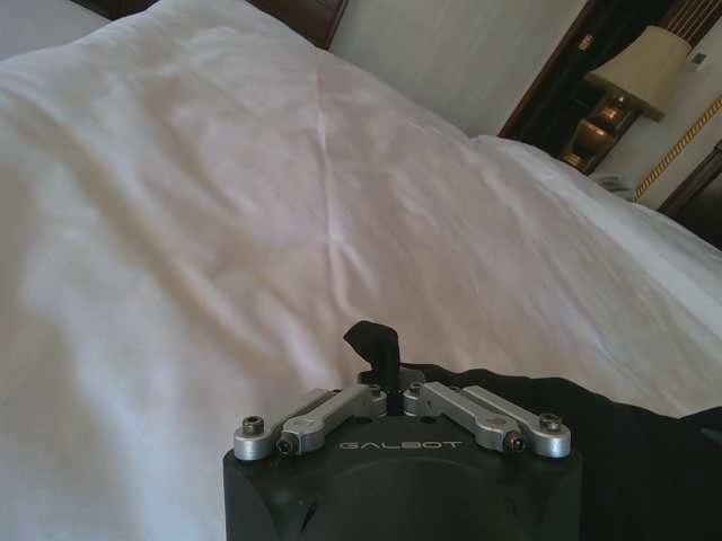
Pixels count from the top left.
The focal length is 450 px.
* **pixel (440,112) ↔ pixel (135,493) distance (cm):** 360
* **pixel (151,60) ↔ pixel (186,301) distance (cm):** 44
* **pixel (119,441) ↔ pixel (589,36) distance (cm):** 382
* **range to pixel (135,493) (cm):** 16
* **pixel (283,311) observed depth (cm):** 26
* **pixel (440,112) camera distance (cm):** 342
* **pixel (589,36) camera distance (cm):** 311
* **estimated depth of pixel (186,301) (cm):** 23
